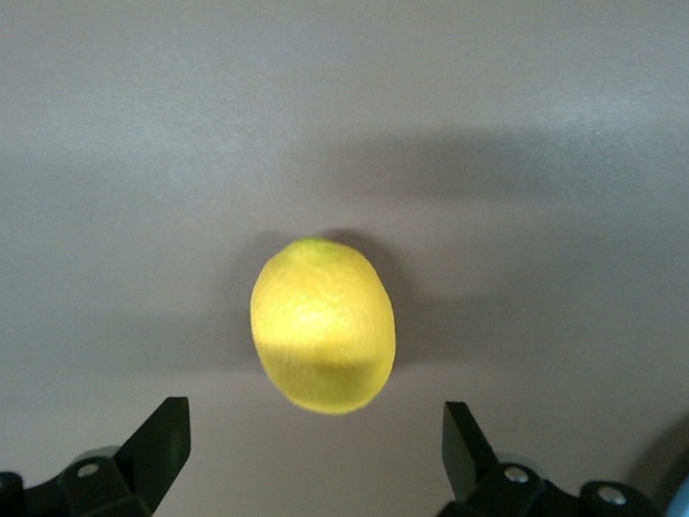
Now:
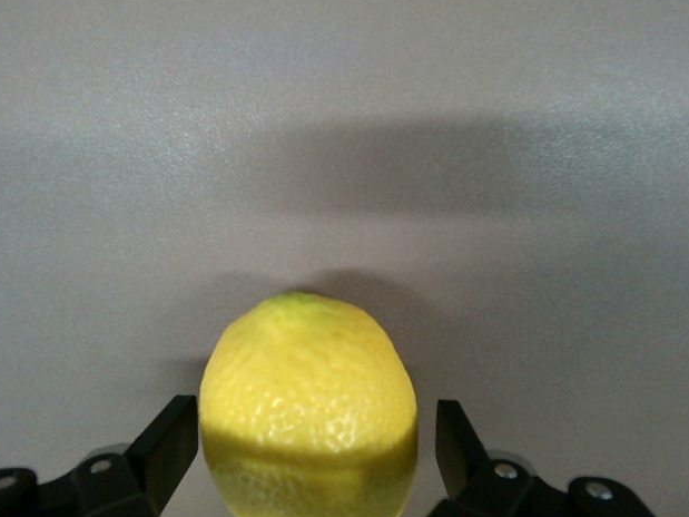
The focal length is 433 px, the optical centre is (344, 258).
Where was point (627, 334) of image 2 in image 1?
[545, 275]
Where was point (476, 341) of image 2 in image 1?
[438, 280]
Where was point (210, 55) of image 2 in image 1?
[253, 81]
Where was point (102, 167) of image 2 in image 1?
[178, 158]
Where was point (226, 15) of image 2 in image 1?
[264, 55]
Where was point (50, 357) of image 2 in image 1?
[138, 292]
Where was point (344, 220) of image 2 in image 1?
[344, 193]
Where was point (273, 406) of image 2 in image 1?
[299, 302]
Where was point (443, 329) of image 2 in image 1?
[414, 271]
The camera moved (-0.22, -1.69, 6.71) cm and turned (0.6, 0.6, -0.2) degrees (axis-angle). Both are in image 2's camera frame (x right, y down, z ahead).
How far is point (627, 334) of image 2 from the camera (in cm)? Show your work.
Match in image 1: (545, 275)
Lens distortion: small
Without the rotation = (545, 275) rotated by (-0.6, -0.6, 0.2) degrees = (540, 280)
Parallax in x = 540 - 627 = -87 px
Pixels from centre = 540 - 344 = 196 px
Depth = (focal length · move right - pixels from centre · move ahead) / parallax = (433 · (-0.22) - 196 · 6.71) / (-87) = (-95.26 - 1315.16) / (-87) = -1410.42 / (-87) = 16.2 cm
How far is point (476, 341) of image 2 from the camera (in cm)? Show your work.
Match in image 1: (438, 280)
Lens distortion: small
Without the rotation = (438, 280) rotated by (-0.6, -0.6, 0.2) degrees = (433, 285)
Parallax in y = 285 - 341 = -56 px
Pixels from centre = 285 - 258 = 27 px
Depth = (focal length · move down - pixels from centre · move ahead) / parallax = (433 · (-1.69) - 27 · 6.71) / (-56) = (-731.77 - 181.17) / (-56) = -912.94 / (-56) = 16.3 cm
